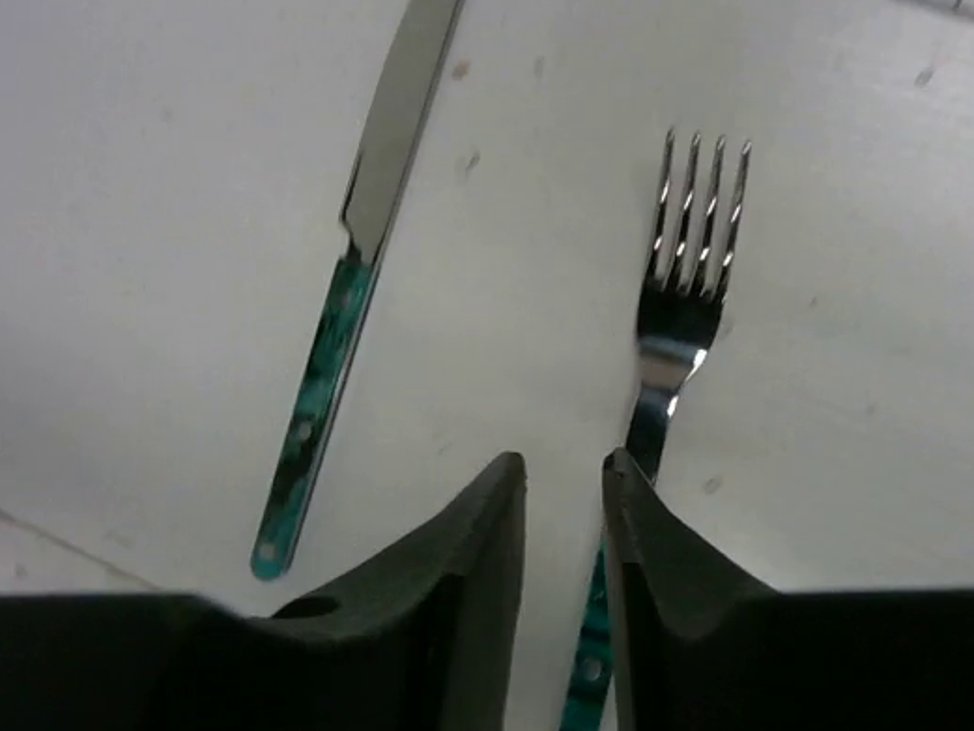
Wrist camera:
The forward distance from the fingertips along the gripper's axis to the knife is 0.134 m.
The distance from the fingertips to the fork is 0.080 m.
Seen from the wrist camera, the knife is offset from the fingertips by 0.048 m left.
